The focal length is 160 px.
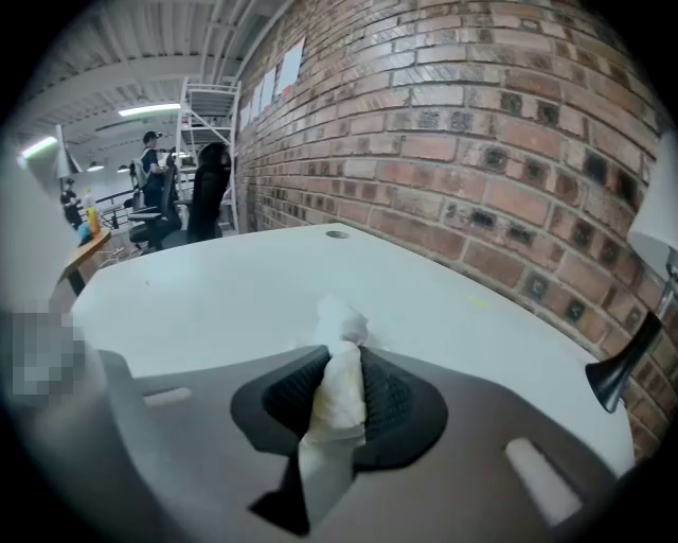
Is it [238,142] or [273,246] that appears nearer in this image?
[273,246]

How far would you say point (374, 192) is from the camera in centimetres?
38.0

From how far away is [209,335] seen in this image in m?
0.105

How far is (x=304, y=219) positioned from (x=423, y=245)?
47.9 centimetres

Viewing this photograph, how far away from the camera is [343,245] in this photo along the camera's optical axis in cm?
32.0

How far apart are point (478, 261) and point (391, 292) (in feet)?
0.688

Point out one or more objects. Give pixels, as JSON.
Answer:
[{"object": "wadded tissue", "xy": [341, 313]}]

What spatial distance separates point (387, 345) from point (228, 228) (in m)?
2.570

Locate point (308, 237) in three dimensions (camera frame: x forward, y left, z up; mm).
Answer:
(337, 70, 70)

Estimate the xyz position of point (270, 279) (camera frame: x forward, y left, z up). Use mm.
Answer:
(187, 87, -12)

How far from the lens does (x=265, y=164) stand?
0.818m

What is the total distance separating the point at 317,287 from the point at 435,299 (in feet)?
0.515

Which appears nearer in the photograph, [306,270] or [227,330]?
[227,330]

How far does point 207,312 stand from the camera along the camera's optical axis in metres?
0.124

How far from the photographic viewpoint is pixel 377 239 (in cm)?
38.9

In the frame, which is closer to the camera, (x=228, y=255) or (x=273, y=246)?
(x=228, y=255)

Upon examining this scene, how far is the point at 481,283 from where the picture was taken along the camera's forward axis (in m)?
0.254

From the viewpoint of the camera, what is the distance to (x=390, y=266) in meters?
0.262
